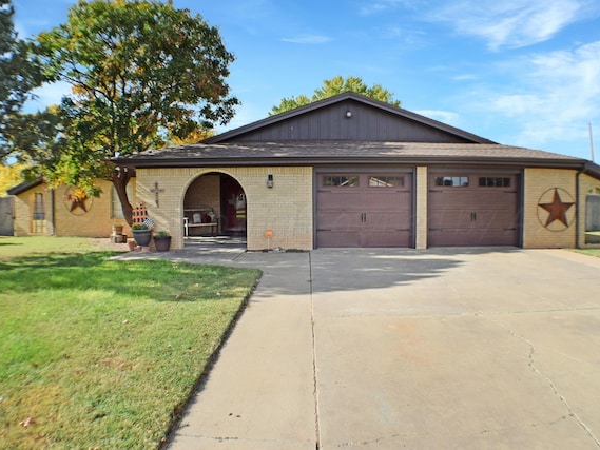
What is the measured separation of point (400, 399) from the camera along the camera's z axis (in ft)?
9.74

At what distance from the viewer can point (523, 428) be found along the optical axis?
8.46 ft

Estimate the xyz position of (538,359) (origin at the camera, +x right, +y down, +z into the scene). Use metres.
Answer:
(2.41, 1.36, 3.61)

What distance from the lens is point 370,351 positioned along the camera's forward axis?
3.88 metres

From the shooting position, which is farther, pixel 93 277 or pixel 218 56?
pixel 218 56

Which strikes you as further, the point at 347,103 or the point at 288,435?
the point at 347,103

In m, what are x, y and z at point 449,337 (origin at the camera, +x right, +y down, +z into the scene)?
(1.74, 1.31, 4.19)

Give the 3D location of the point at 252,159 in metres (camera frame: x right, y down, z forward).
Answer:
(-1.39, -1.94, 10.96)

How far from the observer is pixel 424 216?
1132 cm

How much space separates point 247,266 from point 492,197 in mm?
8173

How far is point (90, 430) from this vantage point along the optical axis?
2567mm

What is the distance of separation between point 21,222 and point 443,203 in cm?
1805

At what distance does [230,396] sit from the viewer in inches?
121

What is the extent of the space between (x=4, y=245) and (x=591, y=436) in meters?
16.8

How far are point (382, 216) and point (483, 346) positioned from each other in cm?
771

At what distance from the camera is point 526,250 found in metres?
11.0

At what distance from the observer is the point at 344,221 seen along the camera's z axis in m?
11.5

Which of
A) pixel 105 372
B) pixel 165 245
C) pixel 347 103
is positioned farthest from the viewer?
pixel 347 103

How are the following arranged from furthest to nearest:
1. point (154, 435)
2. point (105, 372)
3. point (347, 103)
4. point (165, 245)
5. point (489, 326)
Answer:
point (347, 103), point (165, 245), point (489, 326), point (105, 372), point (154, 435)

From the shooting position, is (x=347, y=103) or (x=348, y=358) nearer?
(x=348, y=358)

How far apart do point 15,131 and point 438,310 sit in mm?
12118

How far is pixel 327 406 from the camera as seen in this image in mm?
2914

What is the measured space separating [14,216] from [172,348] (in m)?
17.9
